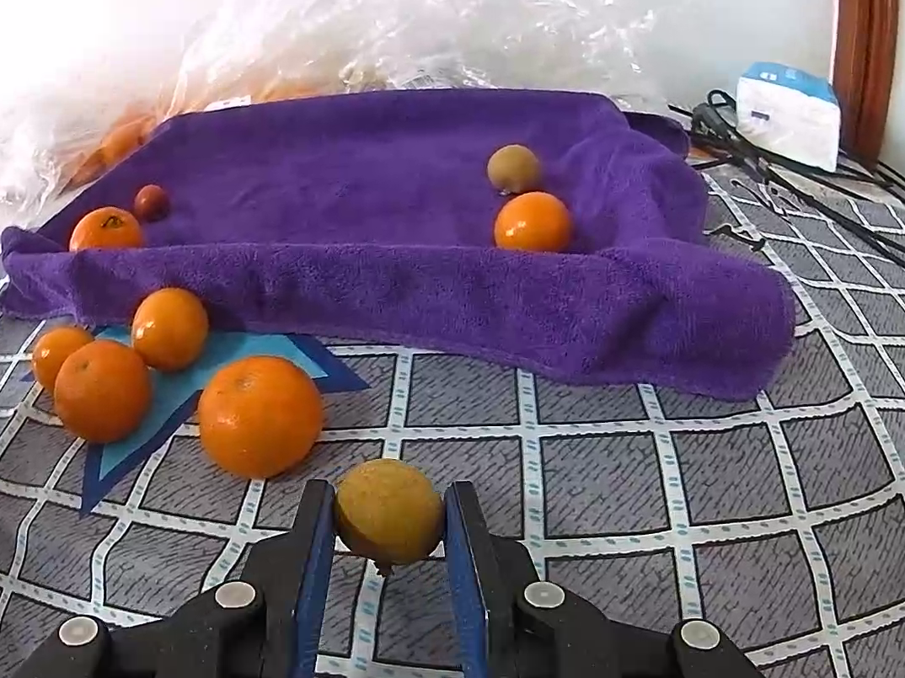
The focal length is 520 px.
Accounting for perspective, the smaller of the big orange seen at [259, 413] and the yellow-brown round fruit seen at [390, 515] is the yellow-brown round fruit.
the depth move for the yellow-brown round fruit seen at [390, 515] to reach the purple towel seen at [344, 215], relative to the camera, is farther
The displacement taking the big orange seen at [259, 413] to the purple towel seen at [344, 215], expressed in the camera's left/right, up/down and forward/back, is 1 centimetre to the right, 9 centimetres up and 12 centimetres forward.
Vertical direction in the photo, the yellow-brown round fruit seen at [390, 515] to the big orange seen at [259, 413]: up.
